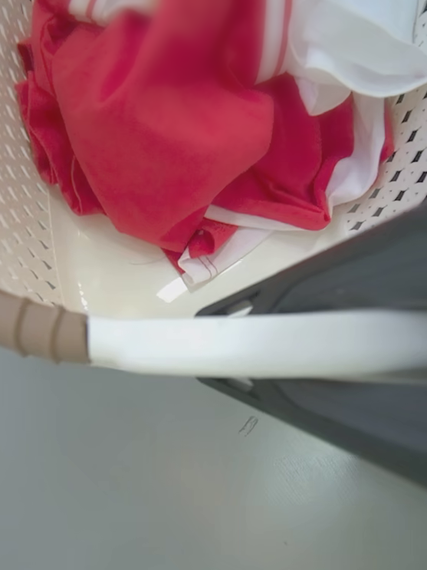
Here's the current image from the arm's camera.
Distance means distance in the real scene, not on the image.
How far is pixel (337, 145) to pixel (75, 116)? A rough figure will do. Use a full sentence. The distance of pixel (337, 145) from pixel (75, 116) is about 13 cm.
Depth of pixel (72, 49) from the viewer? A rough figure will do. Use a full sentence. Pixel (72, 49) is at a depth of 17 cm.
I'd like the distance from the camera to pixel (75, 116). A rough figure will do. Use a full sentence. The distance from the camera to pixel (75, 116) is 16 cm.
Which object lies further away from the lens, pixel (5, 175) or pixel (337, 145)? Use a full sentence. Between pixel (5, 175) and pixel (337, 145), the one lying at greater depth is pixel (337, 145).
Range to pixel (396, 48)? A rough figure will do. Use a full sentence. Pixel (396, 48) sits 17 cm from the camera.
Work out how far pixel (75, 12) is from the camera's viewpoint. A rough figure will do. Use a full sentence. The z-distance from the camera to pixel (75, 12) is 17 cm.
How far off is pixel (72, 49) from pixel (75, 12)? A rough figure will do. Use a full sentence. A straight line from pixel (75, 12) to pixel (72, 49) would be 2 cm long.
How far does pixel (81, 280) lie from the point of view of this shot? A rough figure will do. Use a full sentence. The depth of pixel (81, 280) is 19 cm.
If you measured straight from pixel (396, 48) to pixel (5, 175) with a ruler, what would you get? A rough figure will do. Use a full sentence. The segment joining pixel (396, 48) and pixel (5, 175) has a length of 17 cm.
